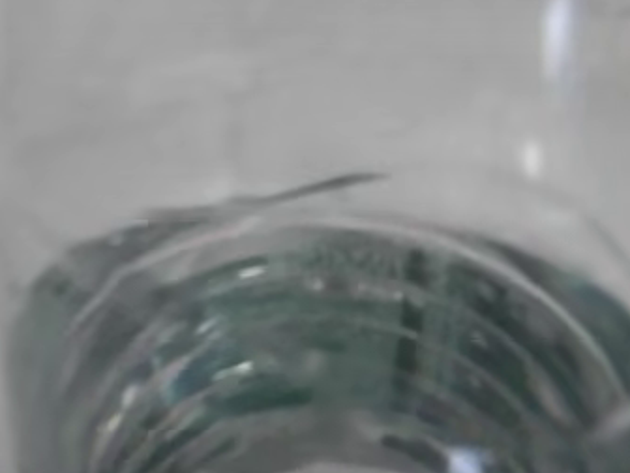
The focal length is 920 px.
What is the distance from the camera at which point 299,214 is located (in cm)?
26.4

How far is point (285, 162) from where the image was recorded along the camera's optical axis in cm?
29.0

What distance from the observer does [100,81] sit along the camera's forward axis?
317mm

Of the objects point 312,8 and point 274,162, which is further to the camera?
point 312,8

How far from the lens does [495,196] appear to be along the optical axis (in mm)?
283

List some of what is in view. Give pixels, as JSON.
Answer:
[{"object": "bottle", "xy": [353, 327]}]

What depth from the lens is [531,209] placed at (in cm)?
28.0

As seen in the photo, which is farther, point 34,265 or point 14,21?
point 14,21

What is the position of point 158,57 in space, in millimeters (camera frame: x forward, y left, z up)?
(334, 56, 64)

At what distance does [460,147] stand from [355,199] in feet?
0.170

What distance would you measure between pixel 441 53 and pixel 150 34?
0.359 feet

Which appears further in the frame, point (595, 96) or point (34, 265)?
point (595, 96)

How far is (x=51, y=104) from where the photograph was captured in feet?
0.996

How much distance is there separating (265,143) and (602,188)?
107mm

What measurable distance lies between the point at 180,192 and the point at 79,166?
0.108ft

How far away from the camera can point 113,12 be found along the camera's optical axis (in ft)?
1.154

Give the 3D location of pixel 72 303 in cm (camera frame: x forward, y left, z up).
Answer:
(22.4, 5.9, -1.6)

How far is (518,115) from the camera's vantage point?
1.067ft
